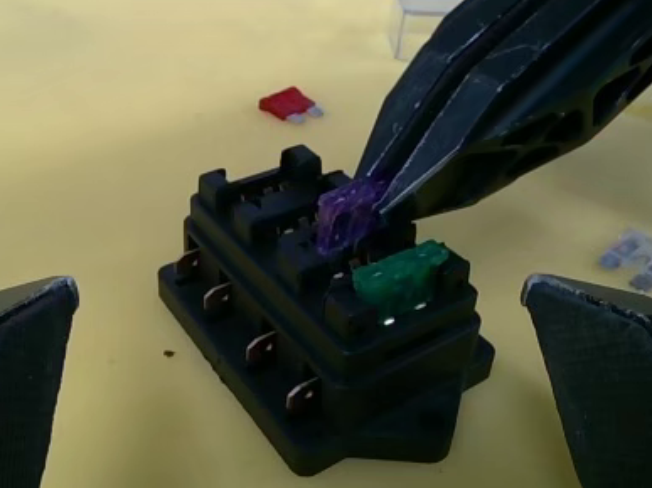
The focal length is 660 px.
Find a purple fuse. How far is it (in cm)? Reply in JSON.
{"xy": [347, 214], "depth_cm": 12.4}
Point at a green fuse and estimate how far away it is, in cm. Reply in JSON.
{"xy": [396, 285], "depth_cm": 11.9}
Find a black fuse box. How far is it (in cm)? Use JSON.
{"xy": [336, 381], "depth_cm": 12.0}
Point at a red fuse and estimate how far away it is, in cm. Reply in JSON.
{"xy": [287, 105], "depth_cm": 24.7}
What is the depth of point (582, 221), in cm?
19.4
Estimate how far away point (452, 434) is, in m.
0.13
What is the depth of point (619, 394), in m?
0.08
